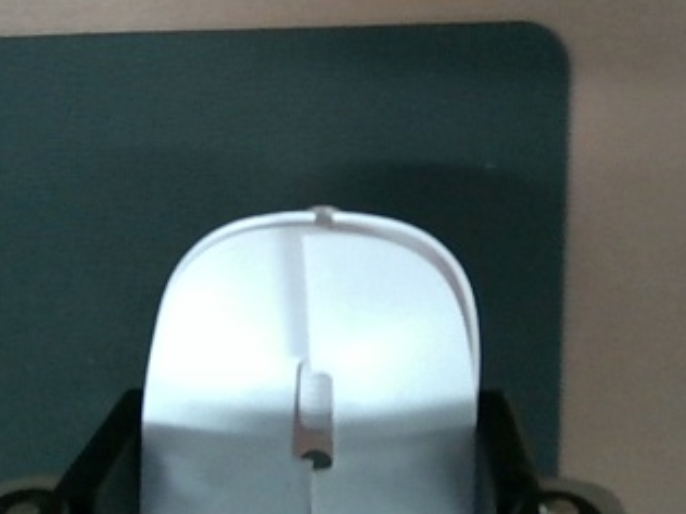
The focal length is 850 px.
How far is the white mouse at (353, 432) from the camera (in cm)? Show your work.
Real size ≈ 5.6 cm
Edges: (144, 430), (473, 434)
Size in the image = √((473 − 144)² + (434 − 430)²) = 329 px
Distance from the camera = focal length × real size / size in the image = 850 × 5.6 / 329 = 14.5 cm
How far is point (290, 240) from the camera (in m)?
0.142
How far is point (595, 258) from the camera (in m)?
0.196
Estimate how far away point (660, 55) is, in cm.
18.7
